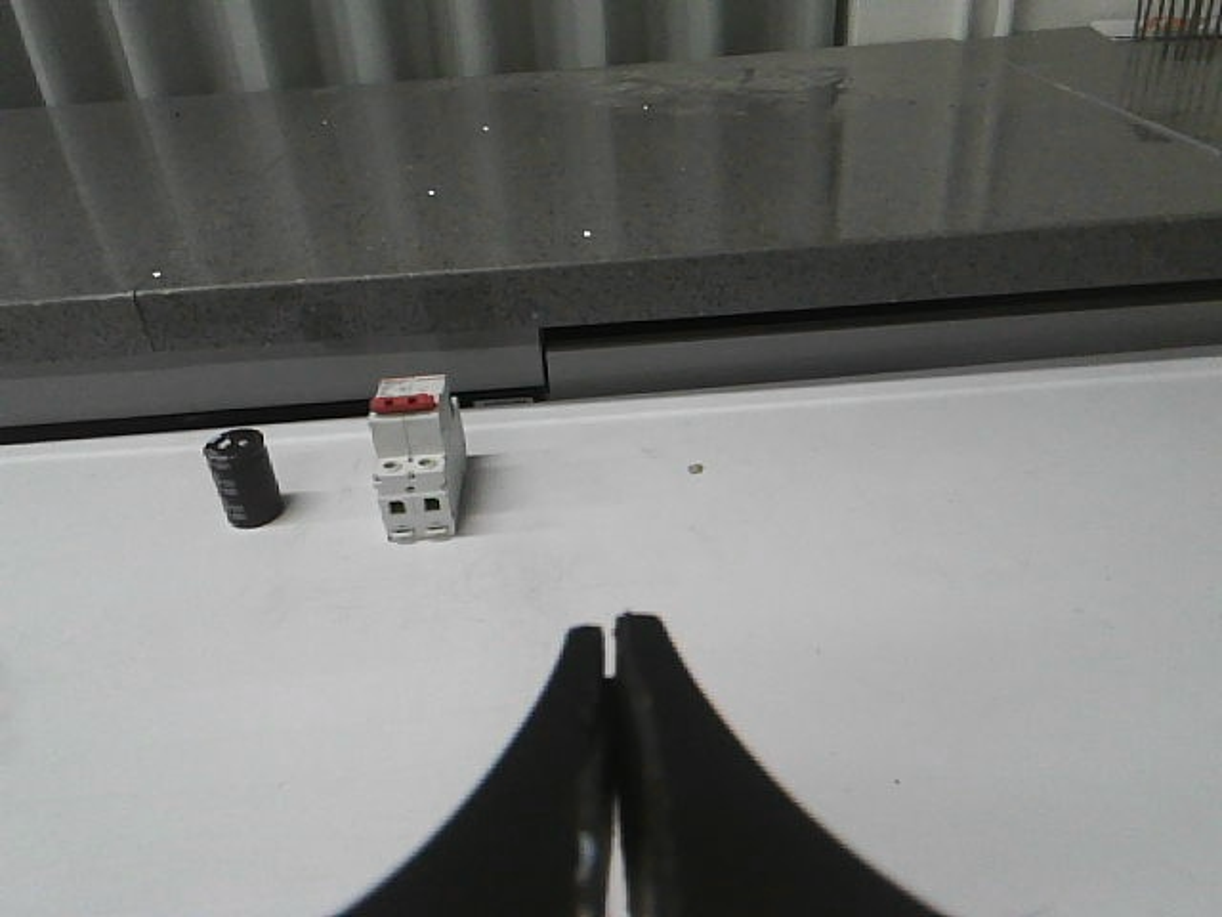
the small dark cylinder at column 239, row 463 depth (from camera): 48.5cm
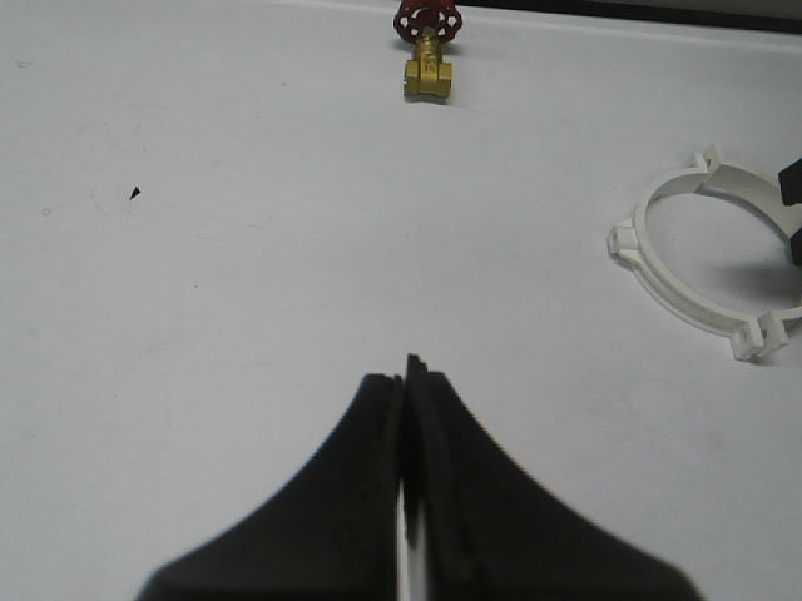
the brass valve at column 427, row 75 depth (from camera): 44.8cm
